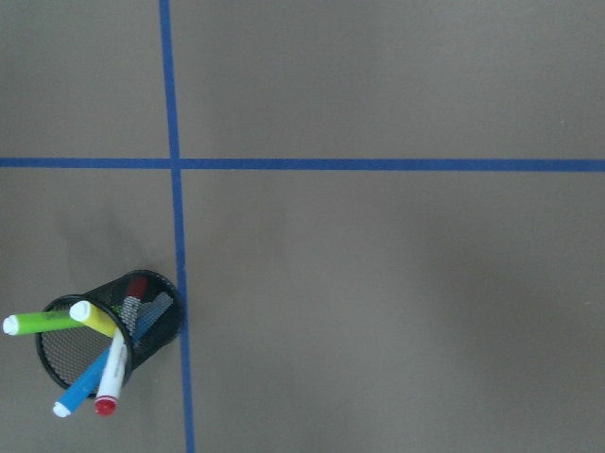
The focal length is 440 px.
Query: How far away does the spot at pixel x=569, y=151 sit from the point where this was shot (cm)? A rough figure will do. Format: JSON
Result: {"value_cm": 34}
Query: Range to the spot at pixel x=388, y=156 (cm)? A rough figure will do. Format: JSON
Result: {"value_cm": 37}
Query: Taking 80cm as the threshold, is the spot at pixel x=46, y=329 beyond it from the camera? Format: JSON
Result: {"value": false}
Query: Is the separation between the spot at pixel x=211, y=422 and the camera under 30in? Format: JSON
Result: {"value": true}
